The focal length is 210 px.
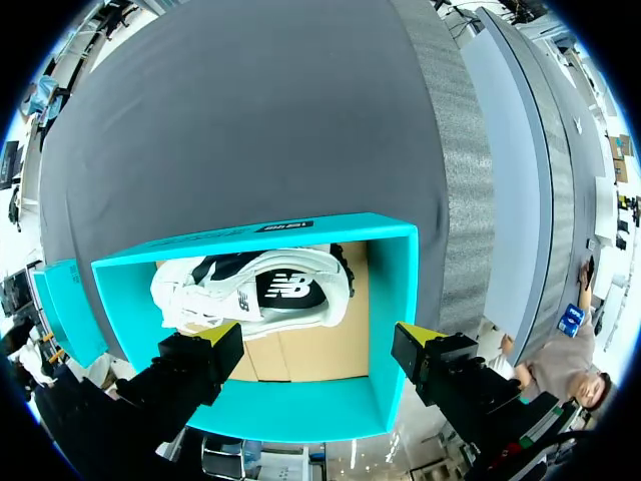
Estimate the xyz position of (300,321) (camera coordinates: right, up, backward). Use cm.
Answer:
(-1.9, -8.0, -21.3)

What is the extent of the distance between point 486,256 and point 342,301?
31.5 centimetres

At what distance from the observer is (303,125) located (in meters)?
0.256

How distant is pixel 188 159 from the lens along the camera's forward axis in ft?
0.852

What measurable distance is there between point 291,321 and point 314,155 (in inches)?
8.18

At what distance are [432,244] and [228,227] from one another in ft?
0.993

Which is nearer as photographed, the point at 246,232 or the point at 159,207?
the point at 246,232

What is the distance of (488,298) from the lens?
32.1 centimetres

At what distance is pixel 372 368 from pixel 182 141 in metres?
0.481

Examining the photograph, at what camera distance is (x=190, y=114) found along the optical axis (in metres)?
0.244

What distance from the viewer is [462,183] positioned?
0.906 feet

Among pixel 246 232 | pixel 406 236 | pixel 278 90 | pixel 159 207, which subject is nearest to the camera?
pixel 406 236

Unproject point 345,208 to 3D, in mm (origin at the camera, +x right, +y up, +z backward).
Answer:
(35, 49, -280)

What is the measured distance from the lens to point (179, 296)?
205 mm

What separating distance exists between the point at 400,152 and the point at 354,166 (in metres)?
0.073

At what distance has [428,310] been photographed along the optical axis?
315 millimetres

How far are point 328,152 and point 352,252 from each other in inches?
5.47

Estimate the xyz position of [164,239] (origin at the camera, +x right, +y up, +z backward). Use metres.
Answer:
(-0.241, 0.008, -0.267)

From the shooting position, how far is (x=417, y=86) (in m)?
0.241

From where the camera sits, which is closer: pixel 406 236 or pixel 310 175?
pixel 406 236

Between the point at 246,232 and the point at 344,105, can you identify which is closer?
the point at 246,232

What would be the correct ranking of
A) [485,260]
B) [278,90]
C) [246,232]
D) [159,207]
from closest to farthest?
[246,232]
[278,90]
[159,207]
[485,260]

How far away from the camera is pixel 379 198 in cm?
27.8
